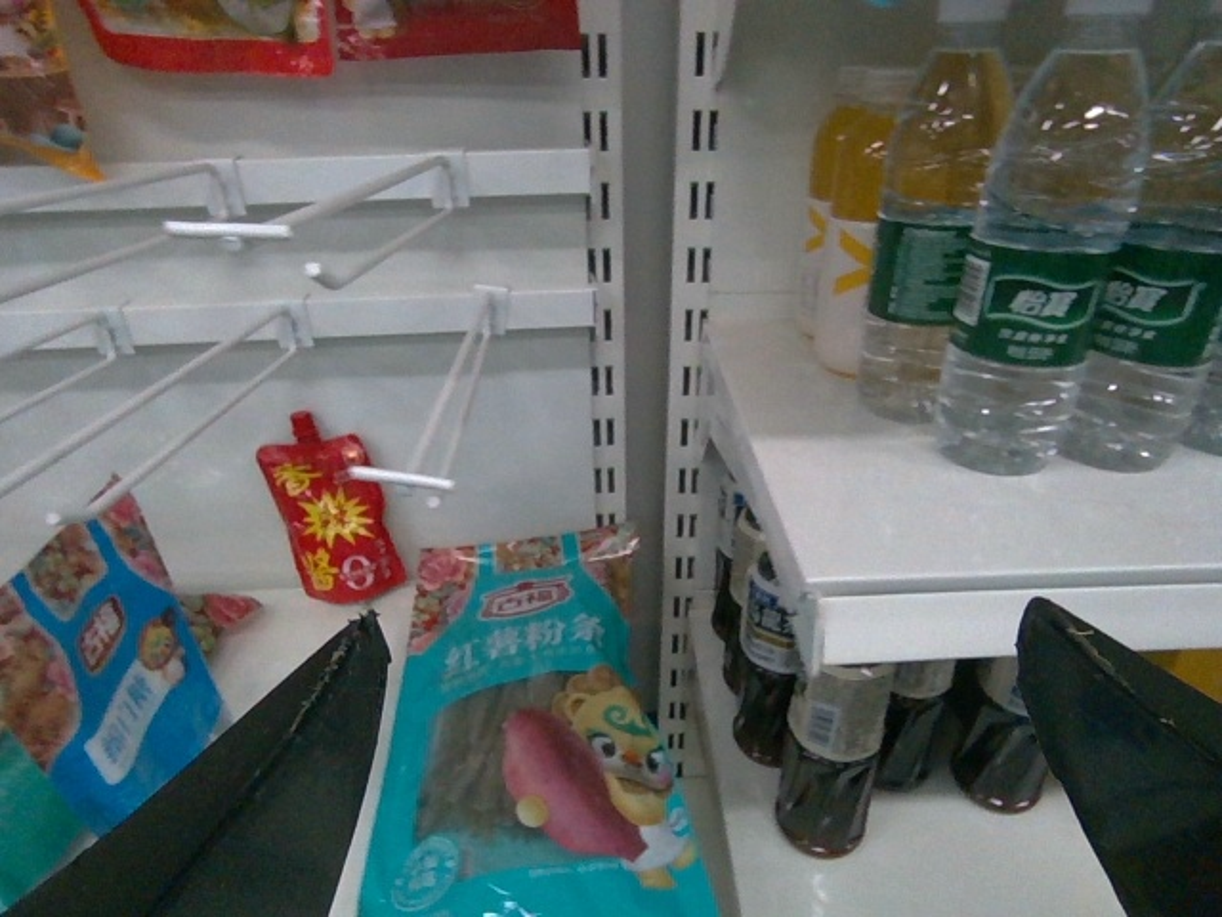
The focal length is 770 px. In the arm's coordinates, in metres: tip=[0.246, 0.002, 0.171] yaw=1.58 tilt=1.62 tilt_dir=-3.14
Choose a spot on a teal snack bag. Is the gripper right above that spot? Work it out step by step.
Teal snack bag: pixel (531, 801)
Spot straight below the gripper: below the picture
Error right in the picture ≈ -0.065 m
Error up in the picture ≈ 0.240 m
Picture right, in the arm's axes = (cos(yaw), sin(yaw)) = (cos(1.58), sin(1.58)) = (-0.009, 1.000)
Picture up, in the arm's axes = (-sin(yaw), cos(yaw)) = (-1.000, -0.009)
Move = error right × picture right + error up × picture up = -0.065 × (-0.009, 1.000) + 0.240 × (-1.000, -0.009) = (-0.239, -0.067) m
New position = tip + move = (0.246, 0.002) + (-0.239, -0.067) = (0.007, -0.065) m
Distance to move = √((-0.239)² + (-0.067)²) = 0.248 m
Lined up (within 0.02 m)? 0.248 ≥ 0.02, so no
